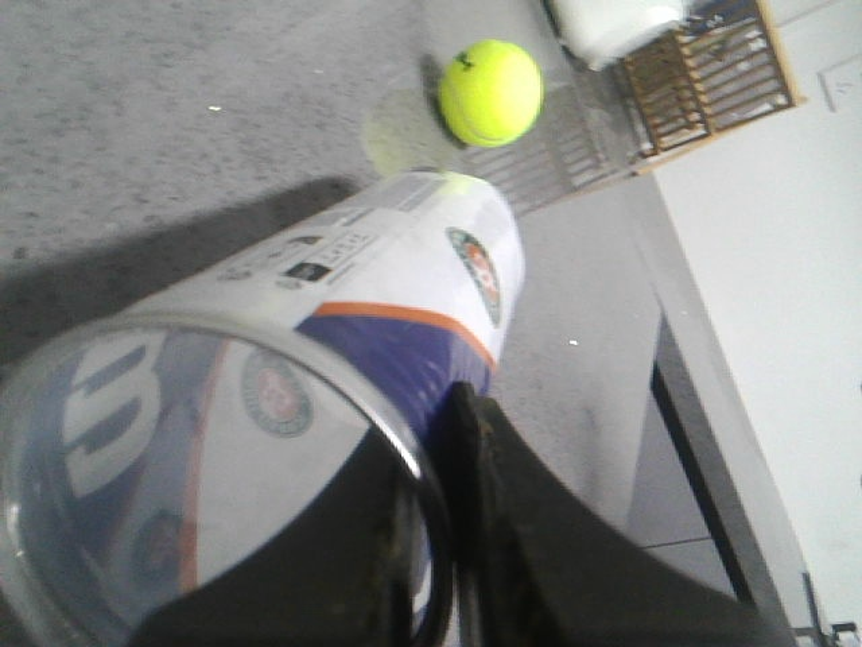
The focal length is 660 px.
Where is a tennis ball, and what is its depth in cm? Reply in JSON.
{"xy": [492, 81], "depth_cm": 40.0}
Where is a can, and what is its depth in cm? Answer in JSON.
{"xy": [181, 425], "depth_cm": 14.8}
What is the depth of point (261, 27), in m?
0.281
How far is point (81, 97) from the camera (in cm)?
18.8
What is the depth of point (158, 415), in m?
0.144
